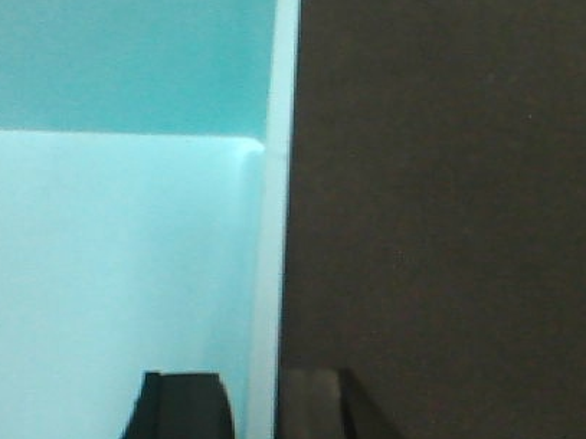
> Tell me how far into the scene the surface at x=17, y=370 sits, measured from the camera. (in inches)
8.2 inches
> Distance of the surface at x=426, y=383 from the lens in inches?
17.7 inches
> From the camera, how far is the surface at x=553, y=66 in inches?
24.3 inches
